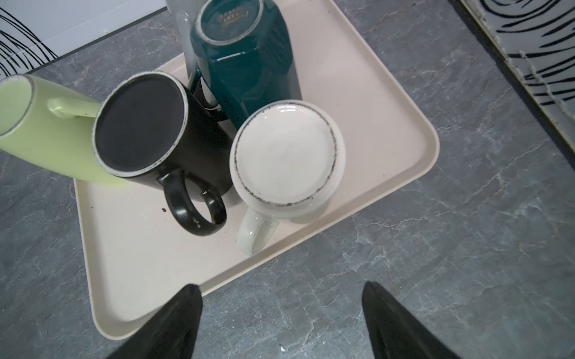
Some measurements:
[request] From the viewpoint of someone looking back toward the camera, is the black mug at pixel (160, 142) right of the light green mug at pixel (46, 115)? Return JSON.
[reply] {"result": "no"}
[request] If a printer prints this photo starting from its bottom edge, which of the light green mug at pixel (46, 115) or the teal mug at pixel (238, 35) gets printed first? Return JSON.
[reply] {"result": "the light green mug"}
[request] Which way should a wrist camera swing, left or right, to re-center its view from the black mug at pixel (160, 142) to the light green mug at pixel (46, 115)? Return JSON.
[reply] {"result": "left"}
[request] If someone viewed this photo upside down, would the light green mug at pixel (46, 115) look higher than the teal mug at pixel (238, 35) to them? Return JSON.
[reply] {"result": "yes"}
